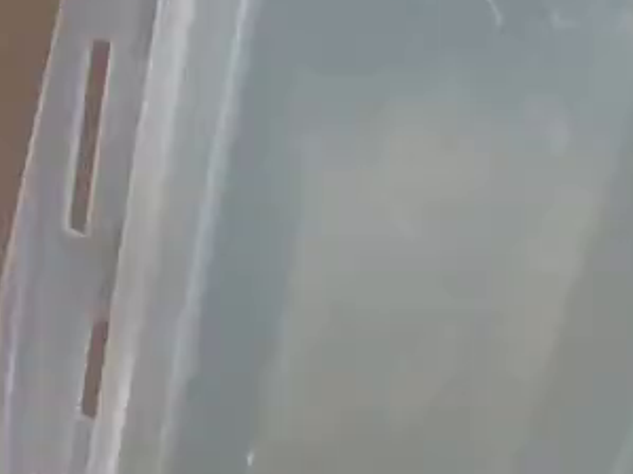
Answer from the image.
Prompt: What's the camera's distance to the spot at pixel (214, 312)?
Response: 10.5 in

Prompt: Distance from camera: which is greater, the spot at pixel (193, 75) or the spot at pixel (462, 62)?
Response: The spot at pixel (462, 62)

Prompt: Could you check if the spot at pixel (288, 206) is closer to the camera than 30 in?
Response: Yep

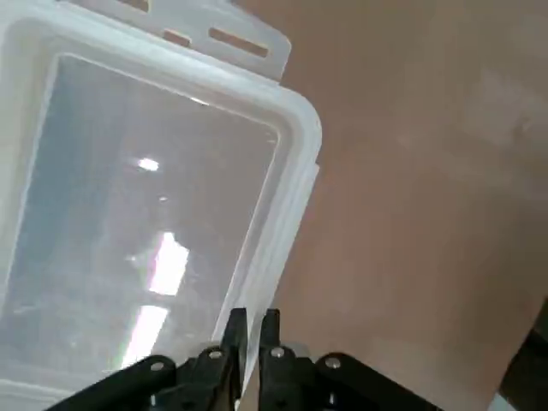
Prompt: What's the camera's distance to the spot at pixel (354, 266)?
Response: 13.1 in

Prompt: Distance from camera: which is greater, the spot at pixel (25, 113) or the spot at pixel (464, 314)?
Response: The spot at pixel (464, 314)

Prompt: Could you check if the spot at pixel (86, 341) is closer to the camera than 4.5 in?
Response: Nope

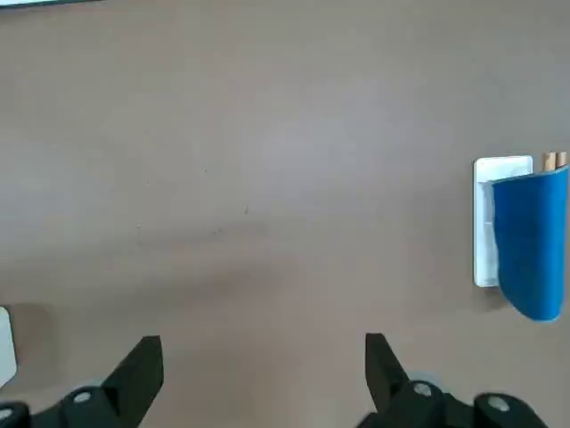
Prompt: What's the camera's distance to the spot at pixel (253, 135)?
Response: 23.6 in

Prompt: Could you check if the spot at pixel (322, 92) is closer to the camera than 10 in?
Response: Nope

